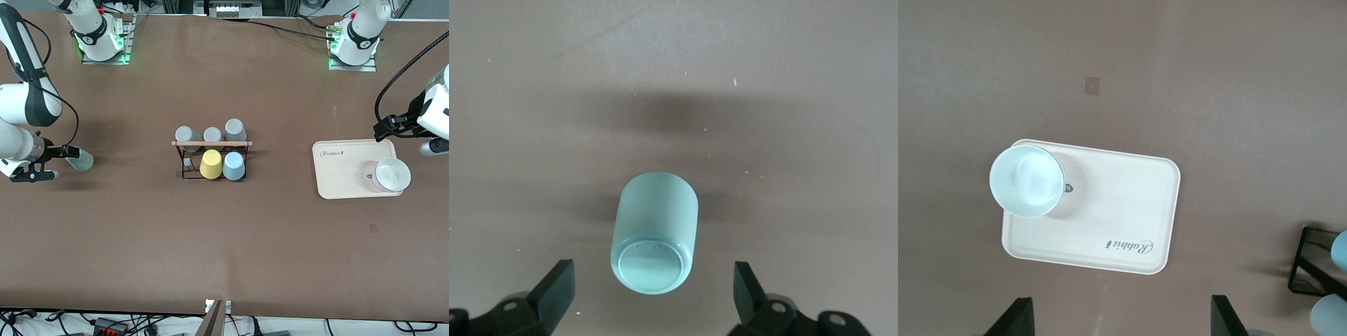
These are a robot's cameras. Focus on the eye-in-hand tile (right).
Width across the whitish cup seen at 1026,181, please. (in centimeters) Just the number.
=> 11.7
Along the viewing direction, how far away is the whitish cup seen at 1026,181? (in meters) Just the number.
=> 0.521
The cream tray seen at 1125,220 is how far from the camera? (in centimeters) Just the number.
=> 55.1
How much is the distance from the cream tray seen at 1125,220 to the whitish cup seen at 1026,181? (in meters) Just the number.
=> 0.185
